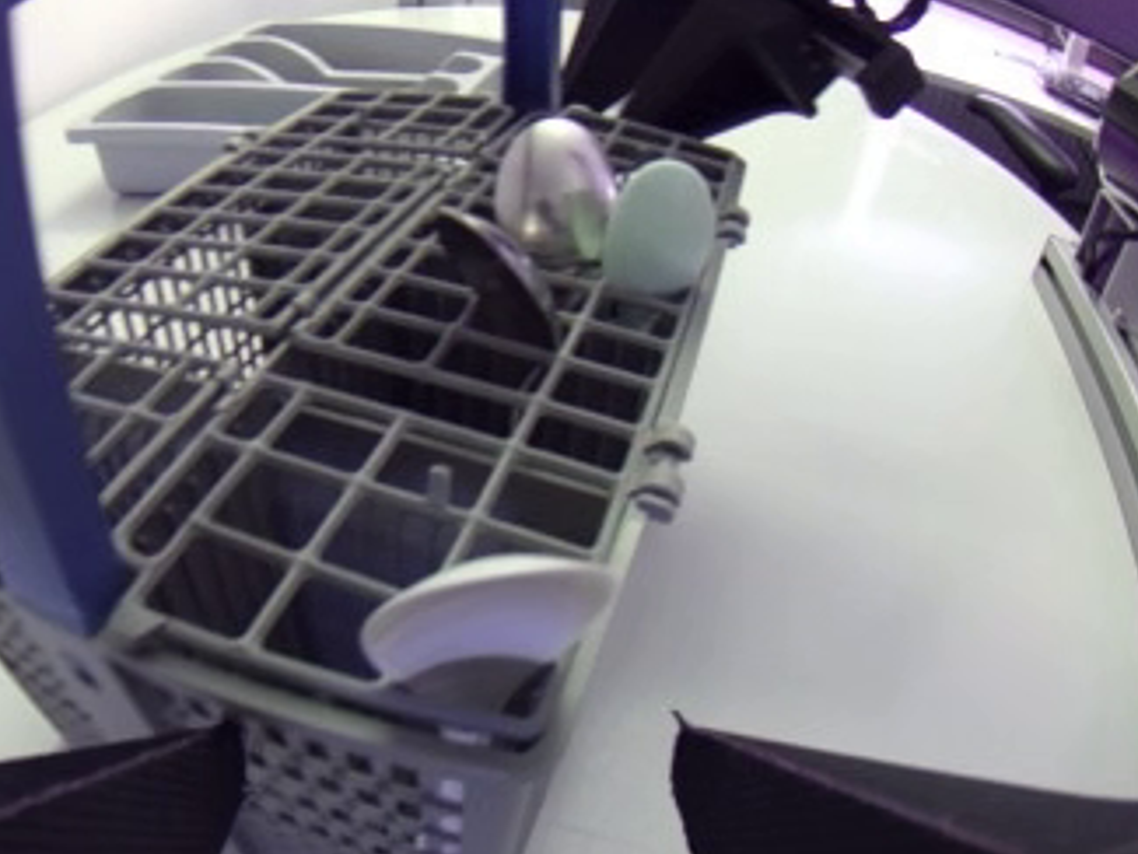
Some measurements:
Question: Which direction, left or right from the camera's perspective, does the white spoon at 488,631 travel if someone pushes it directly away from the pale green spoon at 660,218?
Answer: Left.

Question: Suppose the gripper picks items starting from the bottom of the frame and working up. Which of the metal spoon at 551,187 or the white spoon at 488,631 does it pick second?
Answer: The metal spoon.

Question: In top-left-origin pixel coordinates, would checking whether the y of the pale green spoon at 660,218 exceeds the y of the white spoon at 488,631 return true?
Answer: No.

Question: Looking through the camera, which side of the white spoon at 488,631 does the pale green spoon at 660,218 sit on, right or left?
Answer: Right.

